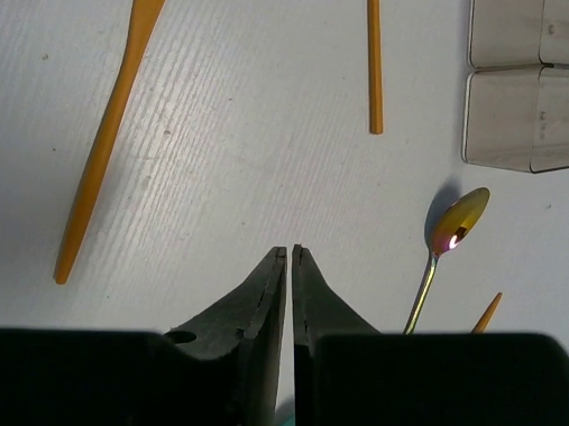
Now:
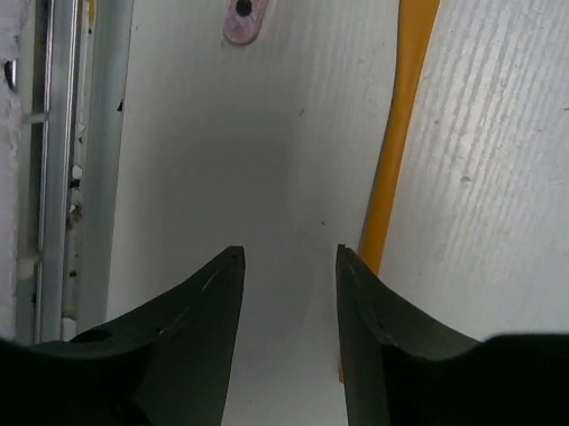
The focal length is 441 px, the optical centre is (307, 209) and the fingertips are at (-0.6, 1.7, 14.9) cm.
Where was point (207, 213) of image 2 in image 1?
out of view
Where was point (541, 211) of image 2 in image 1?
[212, 160]
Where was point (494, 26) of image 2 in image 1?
[192, 37]
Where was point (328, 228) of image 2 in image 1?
[58, 153]
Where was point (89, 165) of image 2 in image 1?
out of view
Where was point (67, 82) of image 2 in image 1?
out of view
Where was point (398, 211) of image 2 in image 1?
[117, 148]
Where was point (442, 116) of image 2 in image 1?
[155, 86]
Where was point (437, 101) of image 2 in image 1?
[152, 75]
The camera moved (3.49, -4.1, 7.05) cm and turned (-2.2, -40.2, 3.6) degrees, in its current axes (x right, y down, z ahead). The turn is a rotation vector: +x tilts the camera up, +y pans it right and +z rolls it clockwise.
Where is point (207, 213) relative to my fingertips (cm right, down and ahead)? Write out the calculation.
In image 1: out of view, so can't triangulate
Depth ≈ 17.7 cm
Right of the camera = (x − centre x) × depth / focal length = (207 − 307) × 17.7 / 441 = -4.0 cm
Down from the camera = (y − centre y) × depth / focal length = (213 − 209) × 17.7 / 441 = 0.2 cm
Offset = (right, down, depth) − fingertips = (-4.0, 0.2, 17.7) − (-0.6, 1.7, 14.9) = (-3.4, -1.5, 2.8) cm
Is that point where the fingertips would close? no
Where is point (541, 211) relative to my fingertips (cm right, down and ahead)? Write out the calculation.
In image 1: (212, 160)
Lens distortion: small
Without the rotation = (212, 160) rotated by (2.2, 40.2, -3.6) degrees = (538, 132)
Disparity in y = 132 − 211 = -79 px
Pixels from centre = 132 − 209 = -77 px
Depth = (focal length × move down − pixels from centre × move ahead) / disparity = (441 × (-4.1) − (-77) × 7.05) / (-79) = (-1808.1 − (-542.85)) / (-79) = -1265.25 / (-79) = 16.0 cm
Right of the camera = (x − centre x) × depth / focal length = (541 − 307) × 16.0 / 441 = 8.5 cm
Down from the camera = (y − centre y) × depth / focal length = (211 − 209) × 16.0 / 441 = 0.1 cm
Offset = (right, down, depth) − fingertips = (8.5, 0.1, 16.0) − (-0.6, 1.7, 14.9) = (9.1, -1.6, 1.1) cm
Is that point where the fingertips would close? no
